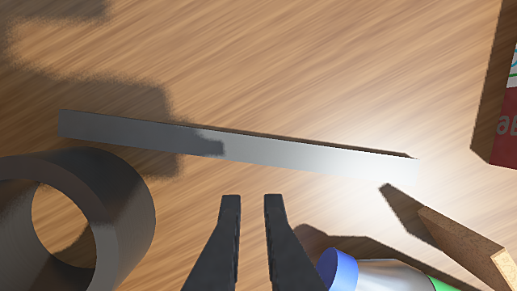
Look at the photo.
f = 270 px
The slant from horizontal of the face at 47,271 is 90 degrees.
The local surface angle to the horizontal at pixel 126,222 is 90 degrees.
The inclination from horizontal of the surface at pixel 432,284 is 72 degrees.
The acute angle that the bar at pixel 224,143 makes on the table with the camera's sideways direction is 8 degrees.
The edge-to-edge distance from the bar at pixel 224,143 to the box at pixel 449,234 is 0.8 inches.
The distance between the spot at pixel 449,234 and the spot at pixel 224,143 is 5.5 inches.
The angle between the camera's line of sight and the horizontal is 84 degrees.
